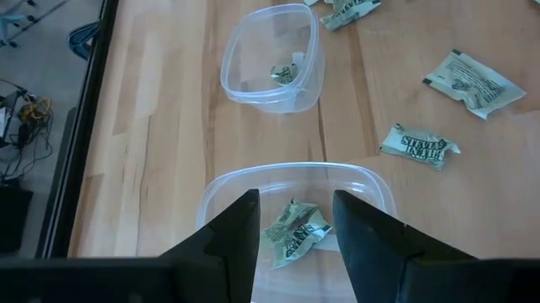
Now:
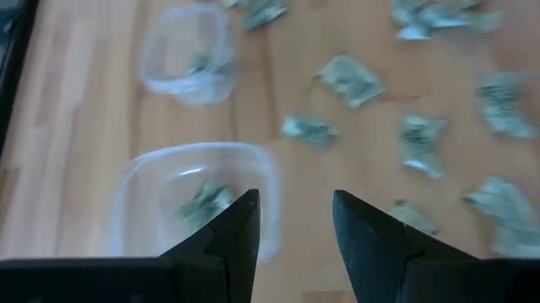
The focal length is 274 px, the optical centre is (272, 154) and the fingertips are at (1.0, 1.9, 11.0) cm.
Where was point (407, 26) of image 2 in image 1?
out of view
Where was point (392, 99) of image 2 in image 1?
[534, 109]
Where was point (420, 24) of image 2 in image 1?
out of view
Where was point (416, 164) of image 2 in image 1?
out of view
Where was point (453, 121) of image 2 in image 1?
out of view
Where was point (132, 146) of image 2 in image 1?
[208, 160]
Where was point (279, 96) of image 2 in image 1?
[376, 105]
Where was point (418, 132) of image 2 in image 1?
out of view
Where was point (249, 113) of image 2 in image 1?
[340, 125]
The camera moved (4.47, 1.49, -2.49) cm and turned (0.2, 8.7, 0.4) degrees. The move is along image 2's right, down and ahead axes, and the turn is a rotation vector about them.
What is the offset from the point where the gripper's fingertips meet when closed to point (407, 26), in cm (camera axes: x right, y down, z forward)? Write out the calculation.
Match in image 1: out of view, so can't triangulate
Depth by eye: about 23.1 cm
Right of the camera: about 11.6 cm
Down from the camera: about -10.9 cm
From the fingertips = (right, down, depth) - fingertips = (11.6, -10.9, 23.1) - (1.0, 1.9, 11.0) = (10.6, -12.8, 12.1) cm
Between the fingers? no
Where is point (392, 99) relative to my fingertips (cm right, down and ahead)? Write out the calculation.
Match in image 1: (534, 109)
Lens distortion: small
Corrected for the turn = (534, 109) rotated by (-0.2, -8.7, -0.4) degrees = (464, 114)
Shift in x = 464 - 392 = 72 px
Pixels from centre = 464 - 272 = 192 px
Depth = (focal length * move right - pixels from centre * move ahead) / shift = (274 * 4.47 - 192 * (-2.49)) / 72 = (1224.78 - (-478.08)) / 72 = 1702.86 / 72 = 23.7 cm
Right of the camera = (x - centre x) * depth / focal length = (392 - 272) * 23.7 / 274 = 10.4 cm
Down from the camera = (y - centre y) * depth / focal length = (99 - 154) * 23.7 / 274 = -4.8 cm
From the fingertips = (right, down, depth) - fingertips = (10.4, -4.8, 23.7) - (1.0, 1.9, 11.0) = (9.4, -6.7, 12.7) cm
Between the fingers? no
